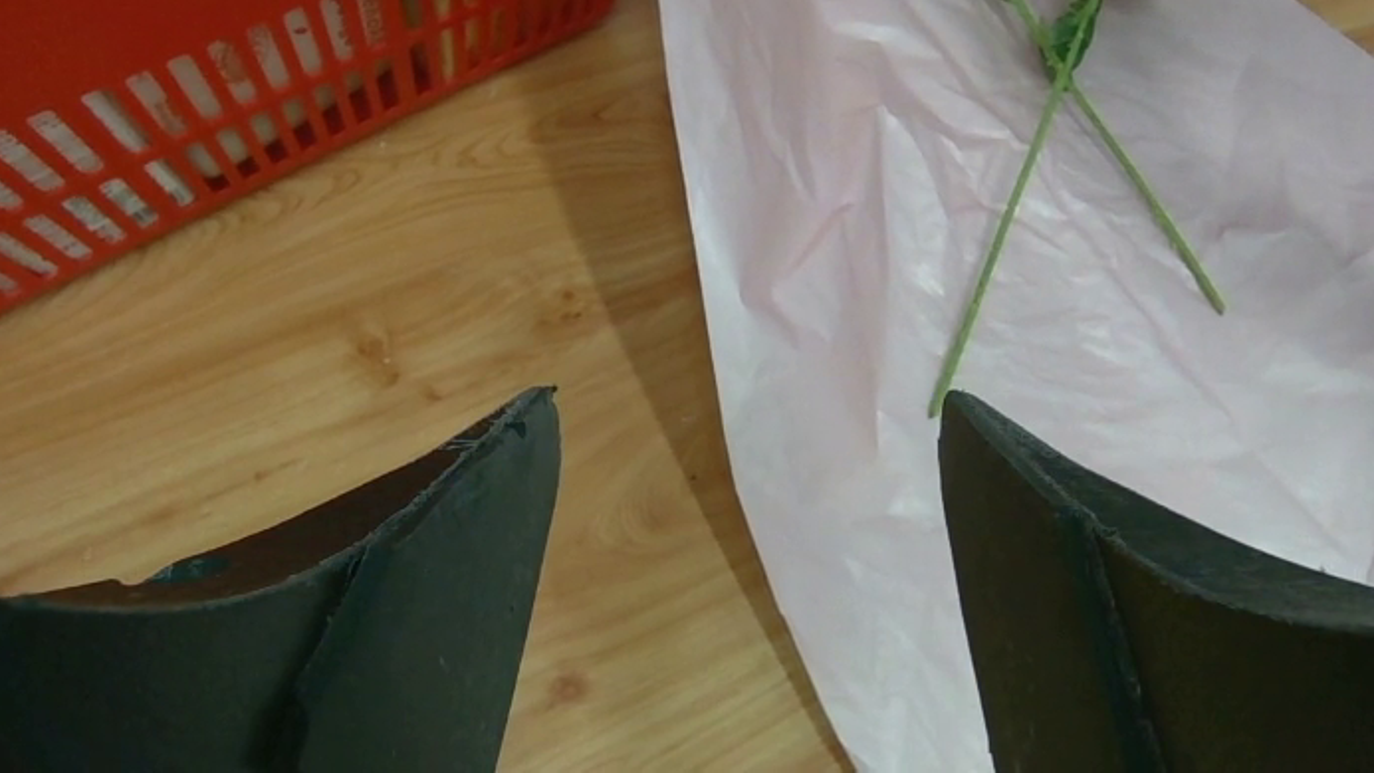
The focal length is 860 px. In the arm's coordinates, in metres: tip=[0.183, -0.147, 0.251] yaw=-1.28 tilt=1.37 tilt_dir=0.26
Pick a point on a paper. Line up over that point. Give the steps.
Paper: at (1325, 417)
Where the gripper would land: (663, 604)
Gap right in the image ≈ 0.342 m
Gap up in the image ≈ 0.099 m
Image right, in the arm's axes = (cos(yaw), sin(yaw)) = (cos(-1.28), sin(-1.28)) = (0.287, -0.958)
Image up, in the arm's axes = (-sin(yaw), cos(yaw)) = (0.958, 0.287)
Move = gap right · image right + gap up · image up = 0.342 · (0.287, -0.958) + 0.099 · (0.958, 0.287) = (0.193, -0.299) m
New position = tip + move = (0.183, -0.147) + (0.193, -0.299) = (0.376, -0.446) m
Length of the move = √(0.193² + (-0.299)²) = 0.356 m
Lined up before moving (within 0.02 m)? 0.356 ≥ 0.02, so no
